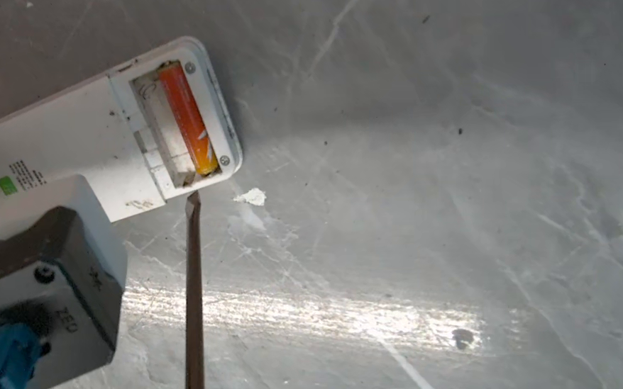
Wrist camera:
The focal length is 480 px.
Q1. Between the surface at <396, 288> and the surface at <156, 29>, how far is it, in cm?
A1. Roughly 14.4 cm in a straight line.

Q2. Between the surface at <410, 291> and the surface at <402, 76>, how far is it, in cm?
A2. Roughly 8.1 cm in a straight line.

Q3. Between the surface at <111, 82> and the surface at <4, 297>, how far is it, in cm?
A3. Roughly 11.1 cm in a straight line.

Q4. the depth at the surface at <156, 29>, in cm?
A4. It's 19.8 cm away.

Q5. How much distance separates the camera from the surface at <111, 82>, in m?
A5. Somewhere near 0.178 m.

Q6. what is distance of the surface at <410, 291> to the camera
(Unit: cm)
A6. 21.3 cm.

